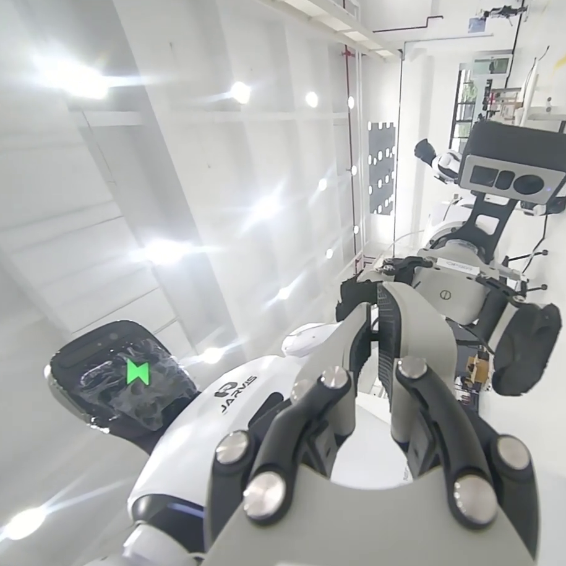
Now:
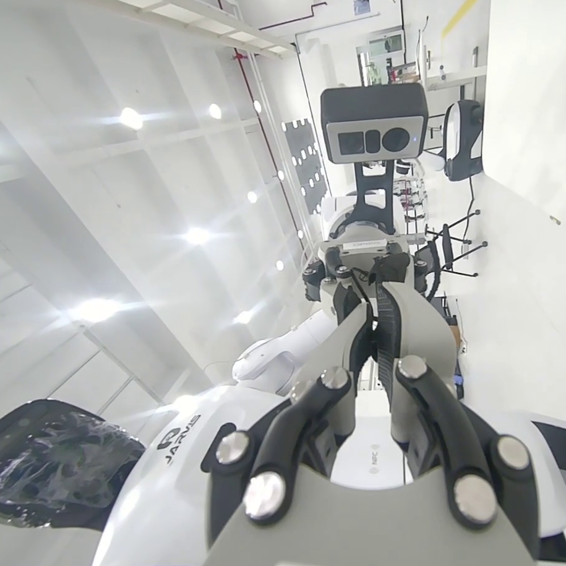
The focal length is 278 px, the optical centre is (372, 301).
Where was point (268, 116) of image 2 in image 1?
[357, 113]
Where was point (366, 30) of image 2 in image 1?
[475, 48]
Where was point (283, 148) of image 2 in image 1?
[362, 146]
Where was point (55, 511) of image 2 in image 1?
[111, 418]
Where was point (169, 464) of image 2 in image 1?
[223, 413]
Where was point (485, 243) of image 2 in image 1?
[544, 286]
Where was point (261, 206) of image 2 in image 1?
[327, 195]
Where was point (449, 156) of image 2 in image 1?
hidden
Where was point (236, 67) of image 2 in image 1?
[342, 63]
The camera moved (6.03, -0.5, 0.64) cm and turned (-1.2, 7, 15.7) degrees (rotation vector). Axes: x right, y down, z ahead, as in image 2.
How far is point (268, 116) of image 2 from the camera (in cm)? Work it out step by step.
Match in image 1: (357, 113)
Lens distortion: small
Without the rotation = (357, 113) rotated by (1.2, -7, -15.7) degrees = (269, 116)
Parallax in x = 269 - 268 = 1 px, too small to triangulate
Depth by eye: about 712.7 cm
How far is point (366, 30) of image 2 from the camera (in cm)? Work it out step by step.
Match in image 1: (475, 48)
Lens distortion: small
Without the rotation = (475, 48) rotated by (1.2, -7, -15.7) degrees = (368, 29)
Parallax in x = 368 - 366 = 2 px, too small to triangulate
Depth by eye: about 607.8 cm
